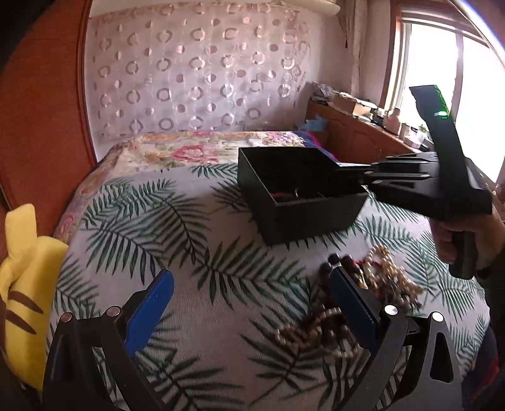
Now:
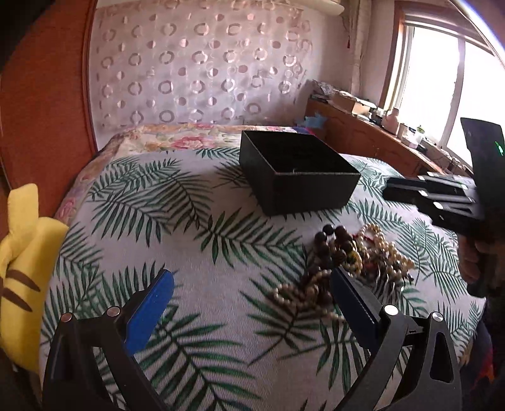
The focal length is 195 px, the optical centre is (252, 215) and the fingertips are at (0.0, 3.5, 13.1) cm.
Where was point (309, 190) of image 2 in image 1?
[313, 214]
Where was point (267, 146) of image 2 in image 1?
[267, 160]
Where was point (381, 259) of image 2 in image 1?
[389, 288]
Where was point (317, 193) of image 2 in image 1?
[321, 216]
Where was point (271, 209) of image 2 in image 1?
[272, 238]
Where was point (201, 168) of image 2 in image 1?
[197, 189]
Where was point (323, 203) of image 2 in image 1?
[328, 227]
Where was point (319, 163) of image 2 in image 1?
[322, 176]
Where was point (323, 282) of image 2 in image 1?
[326, 323]
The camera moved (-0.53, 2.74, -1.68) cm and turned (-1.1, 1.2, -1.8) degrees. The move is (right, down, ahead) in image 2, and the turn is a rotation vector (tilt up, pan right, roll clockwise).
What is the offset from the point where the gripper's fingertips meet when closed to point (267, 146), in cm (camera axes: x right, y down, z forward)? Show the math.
Same point in image 1: (267, 160)
Lens distortion: too large to triangulate
Depth: about 28.6 cm
Right of the camera: about 2.4 cm
Down from the camera: about -10.6 cm
Offset = (right, down, depth) - fingertips = (2.4, -10.6, 28.6) - (0.0, 3.5, 13.1) = (2.4, -14.1, 15.5) cm
Between the fingers? no
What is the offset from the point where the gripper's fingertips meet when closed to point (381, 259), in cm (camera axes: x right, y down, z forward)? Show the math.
Same point in image 1: (389, 288)
Lens distortion: too large to triangulate
Depth: about 17.3 cm
Right of the camera: about 13.9 cm
Down from the camera: about 4.8 cm
Offset = (right, down, depth) - fingertips = (13.9, 4.8, 17.3) - (0.0, 3.5, 13.1) = (13.9, 1.3, 4.2) cm
Between the fingers? no
